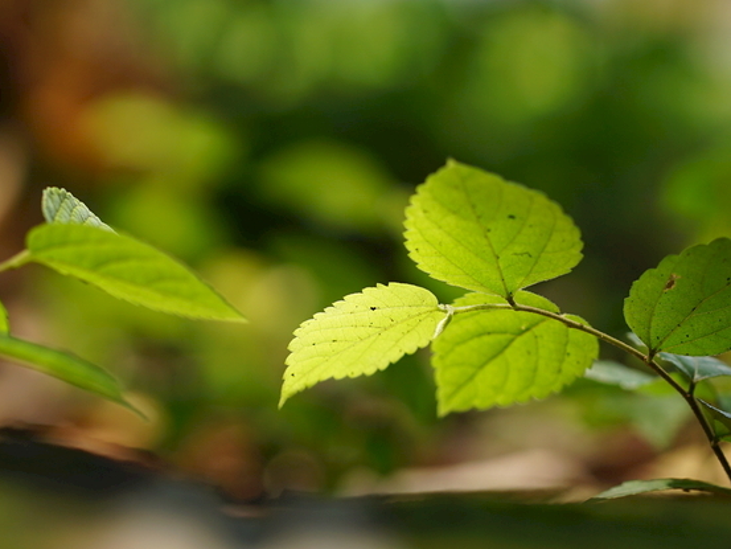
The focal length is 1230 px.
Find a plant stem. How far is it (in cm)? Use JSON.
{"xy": [649, 363], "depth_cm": 26.0}
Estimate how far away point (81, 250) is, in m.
0.252
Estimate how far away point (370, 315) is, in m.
0.259
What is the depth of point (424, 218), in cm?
25.6
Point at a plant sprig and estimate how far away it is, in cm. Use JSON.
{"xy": [536, 328], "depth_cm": 26.3}
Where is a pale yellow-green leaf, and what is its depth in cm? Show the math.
Location: (360, 335)
Endpoints: (283, 373), (436, 300)
Size in pixels = sqrt((436 - 283)**2 + (373 - 300)**2) = 170 px
Physical size ~ 3.5 cm
Distance from the camera = focal length * physical size / size in pixels = 1230 * 3.5 / 170 = 25.3 cm
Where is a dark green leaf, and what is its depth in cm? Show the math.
Location: (127, 270)
Endpoints: (31, 232), (243, 316)
Size in pixels = sqrt((243 - 31)**2 + (316 - 232)**2) = 228 px
Physical size ~ 4.7 cm
Distance from the camera = focal length * physical size / size in pixels = 1230 * 4.7 / 228 = 25.4 cm
